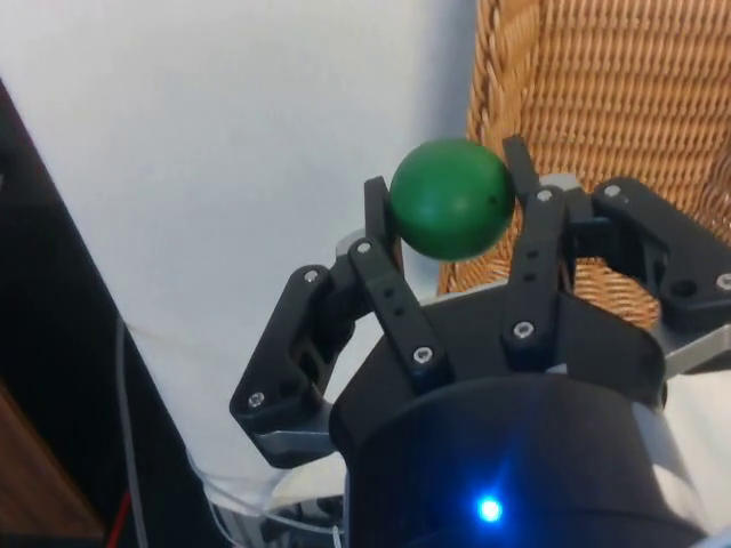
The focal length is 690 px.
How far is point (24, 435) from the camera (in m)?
0.825
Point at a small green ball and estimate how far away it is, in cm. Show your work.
Position in the image: (450, 198)
Edge pixels: (394, 218), (509, 180)
Span in pixels = √((509 - 394)² + (218 - 180)²) = 121 px
True span ≈ 3.5 cm
Distance = focal length · true span / span in pixels = 690 · 3.5 / 121 = 20.0 cm
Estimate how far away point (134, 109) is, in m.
0.452
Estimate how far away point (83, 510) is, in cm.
95.6
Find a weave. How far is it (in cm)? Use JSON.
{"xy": [604, 102], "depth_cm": 40.3}
